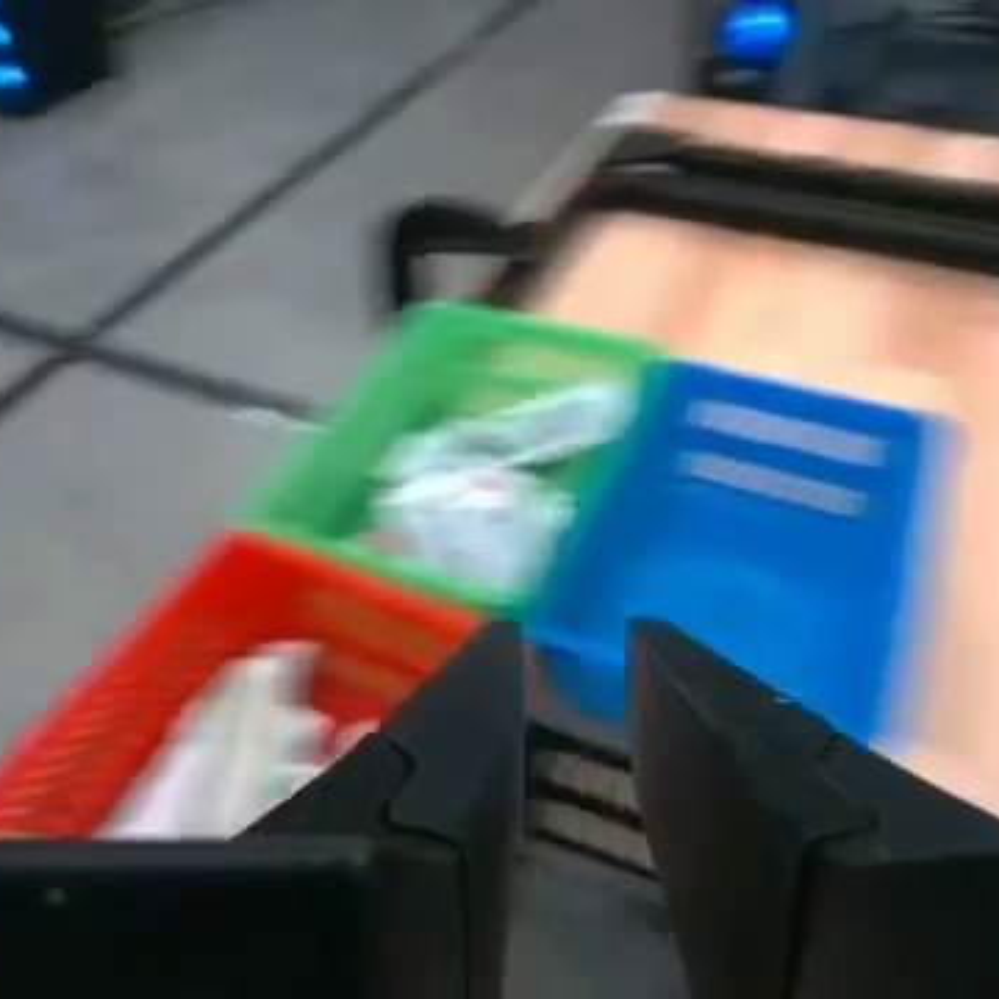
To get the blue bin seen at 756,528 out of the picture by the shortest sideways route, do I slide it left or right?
right
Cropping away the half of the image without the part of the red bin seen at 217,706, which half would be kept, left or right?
left
